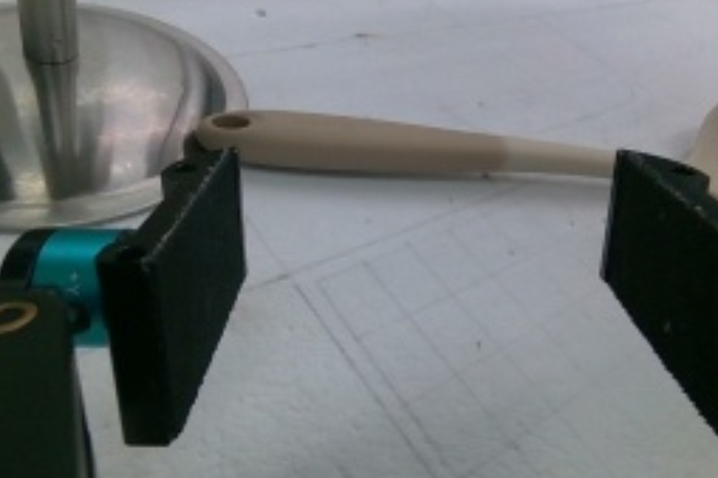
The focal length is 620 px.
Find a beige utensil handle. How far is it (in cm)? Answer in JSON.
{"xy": [281, 140], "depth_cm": 22.8}
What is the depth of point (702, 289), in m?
0.080
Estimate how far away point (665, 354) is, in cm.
8.9
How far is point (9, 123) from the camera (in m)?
0.215
